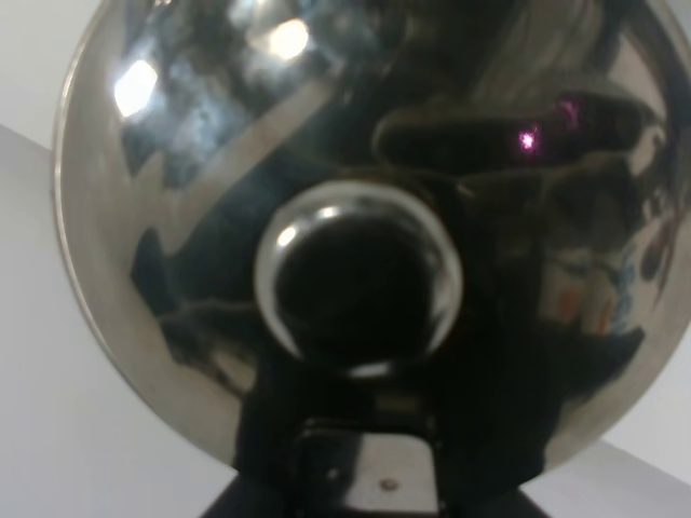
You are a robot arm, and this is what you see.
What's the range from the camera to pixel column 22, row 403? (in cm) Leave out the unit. 40.7
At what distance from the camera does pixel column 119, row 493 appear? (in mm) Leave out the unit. 401
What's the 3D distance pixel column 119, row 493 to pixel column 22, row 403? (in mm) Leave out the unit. 82
